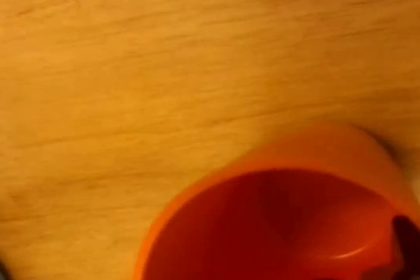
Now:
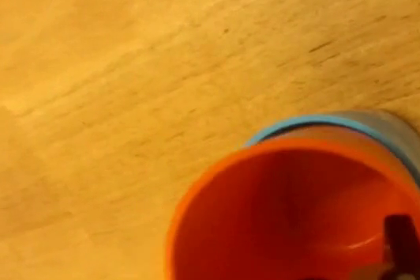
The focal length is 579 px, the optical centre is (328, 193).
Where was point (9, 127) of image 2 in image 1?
out of view
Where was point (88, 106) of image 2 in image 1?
out of view
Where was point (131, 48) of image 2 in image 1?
out of view
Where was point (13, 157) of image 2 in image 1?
out of view
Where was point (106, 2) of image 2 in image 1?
out of view
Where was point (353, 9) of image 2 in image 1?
out of view
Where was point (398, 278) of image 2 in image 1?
on the gripper
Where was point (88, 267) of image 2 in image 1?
out of view
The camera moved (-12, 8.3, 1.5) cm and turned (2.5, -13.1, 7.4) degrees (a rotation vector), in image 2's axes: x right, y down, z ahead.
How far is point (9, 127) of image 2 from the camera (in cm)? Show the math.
Match in image 1: out of view, so can't triangulate
Estimated depth ≈ 34.8 cm
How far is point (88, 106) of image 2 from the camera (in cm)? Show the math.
Match in image 1: out of view, so can't triangulate
Estimated depth ≈ 32.2 cm
